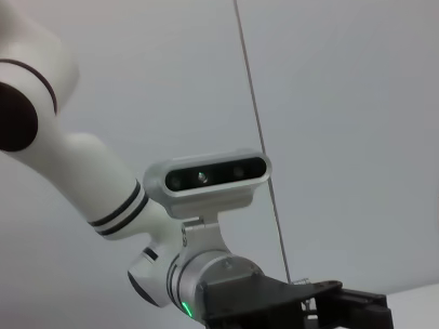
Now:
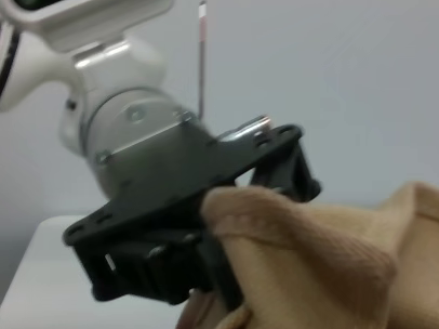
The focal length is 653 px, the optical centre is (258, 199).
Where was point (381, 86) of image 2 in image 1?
[422, 170]
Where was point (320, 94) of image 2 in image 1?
[374, 188]
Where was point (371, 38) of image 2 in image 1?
[403, 133]
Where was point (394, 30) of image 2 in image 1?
[420, 123]
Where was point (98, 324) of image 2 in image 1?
out of view
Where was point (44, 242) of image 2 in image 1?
out of view
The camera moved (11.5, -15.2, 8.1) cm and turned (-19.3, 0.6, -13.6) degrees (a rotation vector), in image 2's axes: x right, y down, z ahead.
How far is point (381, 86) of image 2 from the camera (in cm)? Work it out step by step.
Match in image 1: (422, 170)
Lens distortion: small
Without the rotation = (422, 170) rotated by (19.3, -0.6, 13.6) degrees = (455, -17)
Parallax in y = -17 - 86 = -103 px
Pixels from centre = -17 - 199 = -216 px
Depth = (focal length · move down - pixels from centre · move ahead) / parallax = (653 · (-15.2) - (-216) · 8.1) / (-103) = (-9925.6 - (-1749.6)) / (-103) = -8176 / (-103) = 79.4 cm
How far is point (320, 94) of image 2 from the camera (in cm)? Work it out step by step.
Match in image 1: (374, 188)
Lens distortion: small
Without the rotation = (374, 188) rotated by (19.3, -0.6, 13.6) degrees = (400, -10)
Parallax in y = -10 - 94 = -104 px
Pixels from centre = -10 - 199 = -209 px
Depth = (focal length · move down - pixels from centre · move ahead) / parallax = (653 · (-15.2) - (-209) · 8.1) / (-104) = (-9925.6 - (-1692.9)) / (-104) = -8232.7 / (-104) = 79.2 cm
